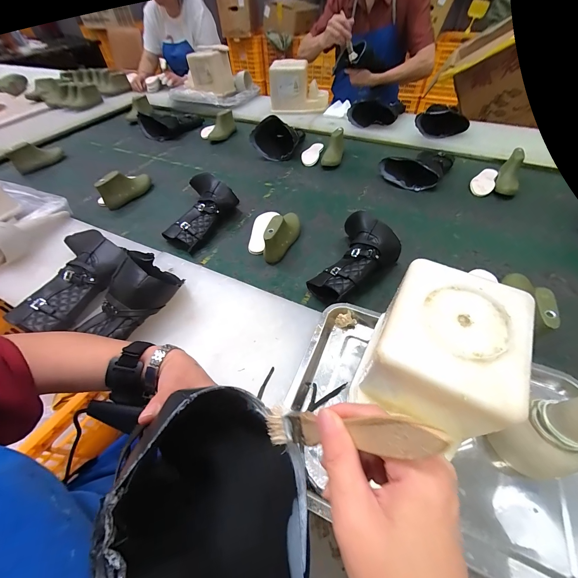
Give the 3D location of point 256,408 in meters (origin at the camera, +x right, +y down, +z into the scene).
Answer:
(-0.027, 0.099, 0.217)

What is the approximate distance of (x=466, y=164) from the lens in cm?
90.7

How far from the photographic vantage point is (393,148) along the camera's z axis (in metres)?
1.015

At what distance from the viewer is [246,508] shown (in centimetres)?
19.9

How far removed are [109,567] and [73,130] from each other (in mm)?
1611

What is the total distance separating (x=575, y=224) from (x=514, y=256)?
0.239m

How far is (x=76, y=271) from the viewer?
0.510m

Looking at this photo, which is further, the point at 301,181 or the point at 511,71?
the point at 511,71

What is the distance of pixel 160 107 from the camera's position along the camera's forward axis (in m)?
1.315

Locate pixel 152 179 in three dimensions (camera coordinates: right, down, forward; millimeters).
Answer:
(-457, -365, 877)

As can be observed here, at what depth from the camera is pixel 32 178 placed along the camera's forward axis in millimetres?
945

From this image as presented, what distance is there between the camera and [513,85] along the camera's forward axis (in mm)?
1096

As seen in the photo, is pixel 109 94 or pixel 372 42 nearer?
pixel 372 42

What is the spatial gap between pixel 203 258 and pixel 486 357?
589 mm

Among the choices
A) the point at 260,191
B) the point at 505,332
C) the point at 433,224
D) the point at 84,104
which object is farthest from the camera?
the point at 84,104

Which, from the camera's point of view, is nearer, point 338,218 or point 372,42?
point 338,218

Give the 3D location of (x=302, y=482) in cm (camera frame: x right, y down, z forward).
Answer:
(1.1, 15.5, 21.0)

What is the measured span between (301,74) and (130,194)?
2.873ft

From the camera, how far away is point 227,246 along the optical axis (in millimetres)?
684

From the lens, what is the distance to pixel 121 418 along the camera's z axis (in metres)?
0.293

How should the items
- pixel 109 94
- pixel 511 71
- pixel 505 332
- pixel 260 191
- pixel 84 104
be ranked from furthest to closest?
pixel 109 94, pixel 84 104, pixel 511 71, pixel 260 191, pixel 505 332

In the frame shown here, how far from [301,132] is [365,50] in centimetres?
43.0

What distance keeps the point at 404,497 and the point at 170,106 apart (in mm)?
1697
